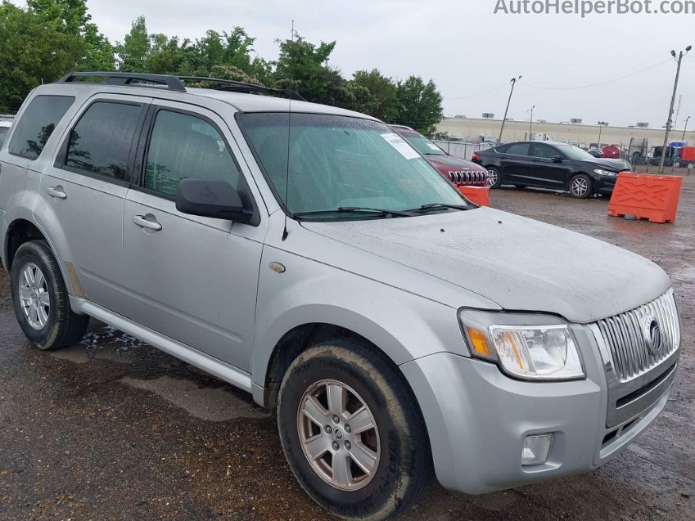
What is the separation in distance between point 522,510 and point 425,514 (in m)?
0.48

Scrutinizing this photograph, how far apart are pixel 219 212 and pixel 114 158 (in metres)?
1.35

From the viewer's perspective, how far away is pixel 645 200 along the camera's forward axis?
14.6 meters

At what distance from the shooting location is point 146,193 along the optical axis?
12.6ft

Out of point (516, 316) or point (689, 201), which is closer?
point (516, 316)

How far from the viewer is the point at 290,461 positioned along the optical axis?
3143mm

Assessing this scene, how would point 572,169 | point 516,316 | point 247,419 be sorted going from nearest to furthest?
point 516,316 < point 247,419 < point 572,169

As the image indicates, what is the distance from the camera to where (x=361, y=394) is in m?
2.77

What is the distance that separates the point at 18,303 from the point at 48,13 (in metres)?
53.5

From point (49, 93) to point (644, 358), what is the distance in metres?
4.36

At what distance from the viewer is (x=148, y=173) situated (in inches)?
153

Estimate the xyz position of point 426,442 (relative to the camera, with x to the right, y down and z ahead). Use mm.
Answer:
(319, 736, 2682)

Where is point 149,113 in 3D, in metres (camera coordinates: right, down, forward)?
(-1.21, -0.90, 4.01)

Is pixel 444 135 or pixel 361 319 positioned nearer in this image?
pixel 361 319

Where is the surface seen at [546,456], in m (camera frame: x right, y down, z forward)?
(0.78, 0.77, 2.63)

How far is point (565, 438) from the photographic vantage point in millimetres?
2602

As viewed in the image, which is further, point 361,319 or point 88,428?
point 88,428

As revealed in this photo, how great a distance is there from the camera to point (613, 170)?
19239 mm

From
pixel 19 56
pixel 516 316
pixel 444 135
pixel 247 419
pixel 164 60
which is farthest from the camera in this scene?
pixel 444 135

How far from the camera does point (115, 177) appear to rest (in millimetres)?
4058

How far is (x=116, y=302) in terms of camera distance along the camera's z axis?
4069mm

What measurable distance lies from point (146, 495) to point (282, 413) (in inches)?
29.3

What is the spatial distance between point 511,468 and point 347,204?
61.7 inches
